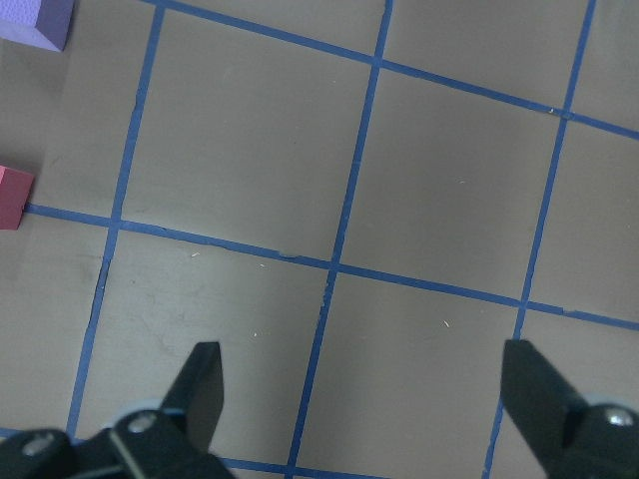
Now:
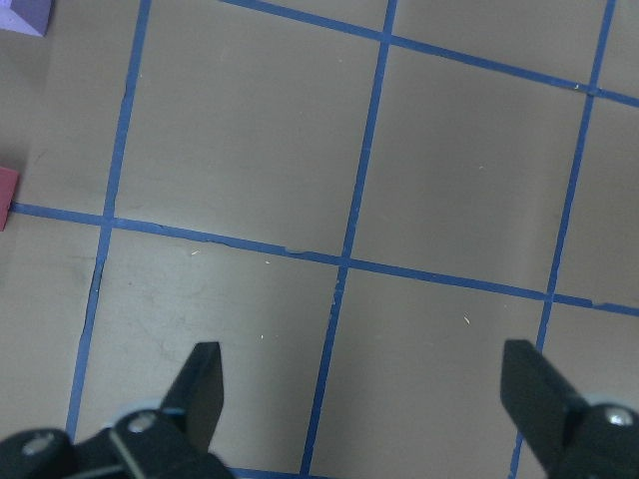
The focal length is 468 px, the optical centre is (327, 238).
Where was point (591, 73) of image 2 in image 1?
[565, 98]
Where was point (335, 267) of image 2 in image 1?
[325, 271]
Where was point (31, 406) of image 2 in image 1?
[36, 395]
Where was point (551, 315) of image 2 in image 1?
[525, 321]
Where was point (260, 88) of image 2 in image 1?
[259, 104]
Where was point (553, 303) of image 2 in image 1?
[527, 310]
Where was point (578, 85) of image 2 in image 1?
[553, 109]
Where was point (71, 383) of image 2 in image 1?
[75, 374]
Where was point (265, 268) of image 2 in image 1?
[259, 271]
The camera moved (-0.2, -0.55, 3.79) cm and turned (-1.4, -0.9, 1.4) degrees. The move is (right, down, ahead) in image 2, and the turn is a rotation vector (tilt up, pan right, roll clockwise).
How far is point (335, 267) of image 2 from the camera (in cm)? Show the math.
In image 1: (325, 271)
Lens distortion: small
Without the rotation = (325, 271) rotated by (1.4, 0.9, -1.4) degrees = (333, 259)
Parallax in y = 259 - 267 = -8 px, too small to triangulate
Depth ≈ 48.7 cm
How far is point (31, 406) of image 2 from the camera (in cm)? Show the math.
In image 1: (36, 395)
Lens distortion: small
Without the rotation = (36, 395) rotated by (1.4, 0.9, -1.4) degrees = (52, 388)
Parallax in x = 52 - 31 = 21 px
Pixels from centre = 52 - 327 = -275 px
Depth = (focal length · move right - pixels from centre · move ahead) / parallax = (468 · (-0.2) - (-275) · 3.79) / 21 = (-93.6 - (-1042.25)) / 21 = 948.65 / 21 = 45.2 cm
